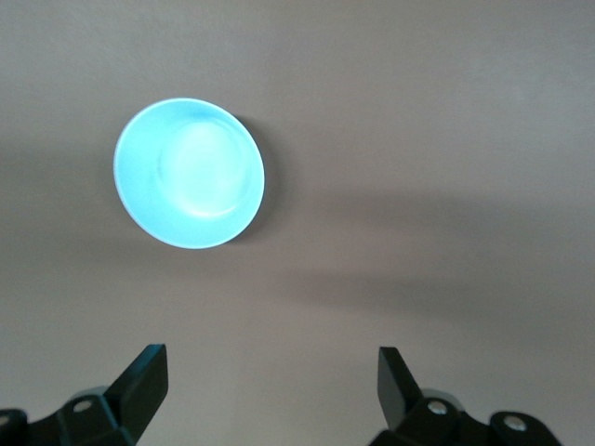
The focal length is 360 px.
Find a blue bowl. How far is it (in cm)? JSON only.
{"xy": [189, 171], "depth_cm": 32.3}
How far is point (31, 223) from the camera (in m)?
0.35
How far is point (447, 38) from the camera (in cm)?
29.0
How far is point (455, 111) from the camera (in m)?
0.31
